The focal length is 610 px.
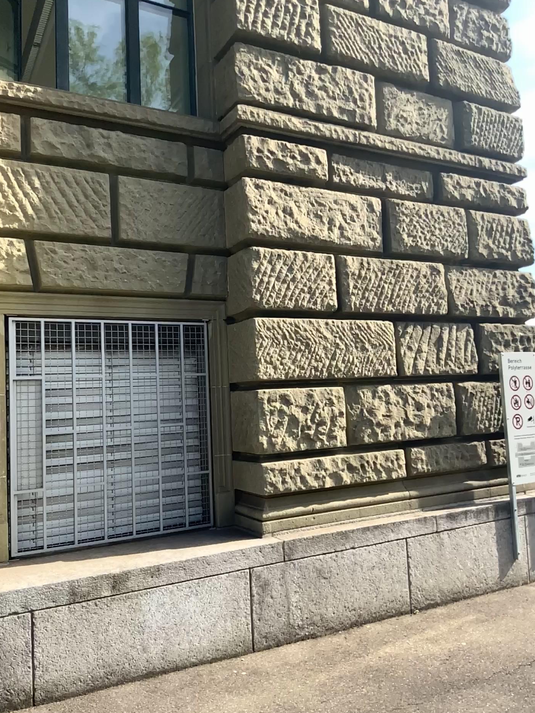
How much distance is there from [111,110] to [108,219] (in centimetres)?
76

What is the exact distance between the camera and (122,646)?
3.46 m

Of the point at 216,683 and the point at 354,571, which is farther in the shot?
the point at 354,571

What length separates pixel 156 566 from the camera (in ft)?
11.9

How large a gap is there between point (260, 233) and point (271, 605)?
2.52 m

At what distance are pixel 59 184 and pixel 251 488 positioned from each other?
8.00 feet

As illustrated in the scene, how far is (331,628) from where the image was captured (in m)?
4.20

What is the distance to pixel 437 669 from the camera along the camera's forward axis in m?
3.54

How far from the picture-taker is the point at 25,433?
12.8 ft

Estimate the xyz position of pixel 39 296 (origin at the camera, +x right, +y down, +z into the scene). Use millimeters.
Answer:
(-1484, -390, 3965)

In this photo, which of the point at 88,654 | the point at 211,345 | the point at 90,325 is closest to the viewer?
the point at 88,654

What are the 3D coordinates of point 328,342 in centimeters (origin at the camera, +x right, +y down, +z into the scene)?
(46, -11, 456)

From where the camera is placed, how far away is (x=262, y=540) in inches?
161

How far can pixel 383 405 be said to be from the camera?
4.76 metres

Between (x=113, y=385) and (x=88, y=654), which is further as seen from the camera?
(x=113, y=385)

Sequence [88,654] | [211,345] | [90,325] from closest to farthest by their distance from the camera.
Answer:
[88,654], [90,325], [211,345]

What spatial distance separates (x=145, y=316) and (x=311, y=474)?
1.63 meters

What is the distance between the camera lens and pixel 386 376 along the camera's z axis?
4.80 meters

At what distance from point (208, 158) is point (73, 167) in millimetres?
1018

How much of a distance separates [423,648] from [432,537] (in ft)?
3.18

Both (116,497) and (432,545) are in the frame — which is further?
(432,545)

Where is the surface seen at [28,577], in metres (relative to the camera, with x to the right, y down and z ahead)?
(-1.33, 1.23, 3.40)

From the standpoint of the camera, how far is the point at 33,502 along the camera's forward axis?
3958 mm
